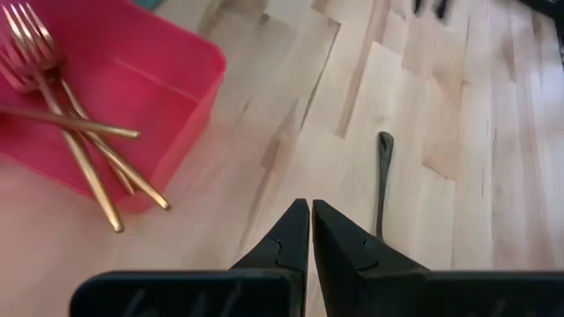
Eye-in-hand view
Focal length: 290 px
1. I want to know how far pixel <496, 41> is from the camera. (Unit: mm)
431 mm
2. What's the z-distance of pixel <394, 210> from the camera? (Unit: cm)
26.7 cm
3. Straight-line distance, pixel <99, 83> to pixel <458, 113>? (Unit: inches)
15.0 in
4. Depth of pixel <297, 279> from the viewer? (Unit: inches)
1.4 in
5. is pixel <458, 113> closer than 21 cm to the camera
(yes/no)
no
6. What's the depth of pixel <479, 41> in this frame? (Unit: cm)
41.8 cm
